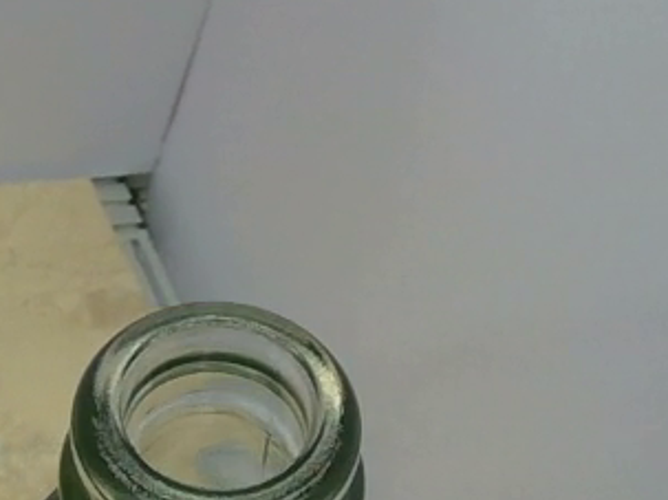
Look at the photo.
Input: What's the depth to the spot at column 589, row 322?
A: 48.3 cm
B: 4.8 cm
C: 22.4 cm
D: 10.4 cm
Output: A
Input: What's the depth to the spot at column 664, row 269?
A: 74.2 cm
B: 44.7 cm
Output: B
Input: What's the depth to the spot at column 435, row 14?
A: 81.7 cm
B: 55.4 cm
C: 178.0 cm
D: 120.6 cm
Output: B
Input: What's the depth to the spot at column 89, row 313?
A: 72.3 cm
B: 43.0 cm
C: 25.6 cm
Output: A
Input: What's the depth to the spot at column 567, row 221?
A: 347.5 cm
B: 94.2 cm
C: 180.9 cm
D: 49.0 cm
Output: D
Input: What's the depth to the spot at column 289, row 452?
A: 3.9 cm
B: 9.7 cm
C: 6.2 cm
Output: B
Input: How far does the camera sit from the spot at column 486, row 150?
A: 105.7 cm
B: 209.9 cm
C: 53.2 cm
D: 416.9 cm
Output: C
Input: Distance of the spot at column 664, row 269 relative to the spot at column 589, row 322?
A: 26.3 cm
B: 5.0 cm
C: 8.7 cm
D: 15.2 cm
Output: B
